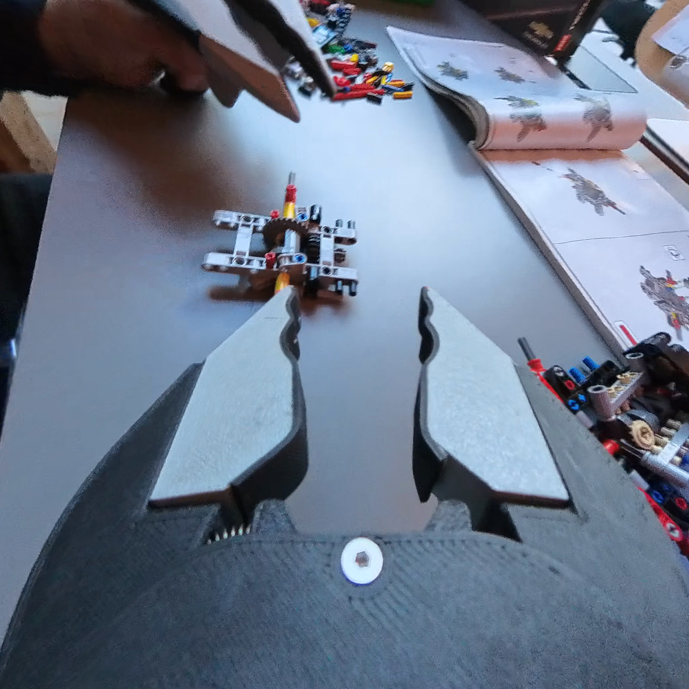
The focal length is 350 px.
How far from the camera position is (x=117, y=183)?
0.230m

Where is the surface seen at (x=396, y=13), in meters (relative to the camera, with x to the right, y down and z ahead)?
(0.075, -0.476, 0.462)

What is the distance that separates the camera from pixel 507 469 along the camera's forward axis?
0.067 m

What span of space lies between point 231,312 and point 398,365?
0.098m

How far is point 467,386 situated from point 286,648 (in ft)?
0.202

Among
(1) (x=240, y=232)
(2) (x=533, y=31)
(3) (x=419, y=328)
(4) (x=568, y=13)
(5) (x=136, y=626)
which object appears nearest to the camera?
(5) (x=136, y=626)

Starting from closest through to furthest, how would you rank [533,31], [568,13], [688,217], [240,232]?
[240,232] < [688,217] < [568,13] < [533,31]

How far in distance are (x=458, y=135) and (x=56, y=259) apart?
0.342m

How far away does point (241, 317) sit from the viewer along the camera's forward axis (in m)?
0.196

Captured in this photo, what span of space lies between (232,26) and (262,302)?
0.515 feet

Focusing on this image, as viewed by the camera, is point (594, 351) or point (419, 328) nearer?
point (419, 328)

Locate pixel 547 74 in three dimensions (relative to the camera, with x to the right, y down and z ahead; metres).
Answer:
(0.279, -0.372, 0.438)

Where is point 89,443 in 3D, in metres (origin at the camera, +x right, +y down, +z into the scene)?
(-0.108, 0.041, 0.156)

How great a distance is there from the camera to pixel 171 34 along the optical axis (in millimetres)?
221

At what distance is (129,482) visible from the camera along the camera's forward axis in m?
0.067

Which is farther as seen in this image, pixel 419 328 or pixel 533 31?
pixel 533 31

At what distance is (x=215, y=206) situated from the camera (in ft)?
0.765

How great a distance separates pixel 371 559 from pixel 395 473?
0.118m

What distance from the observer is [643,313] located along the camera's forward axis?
0.773ft

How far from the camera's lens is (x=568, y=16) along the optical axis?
426 mm

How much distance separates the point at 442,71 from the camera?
38.2cm

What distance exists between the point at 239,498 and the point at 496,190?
317 mm
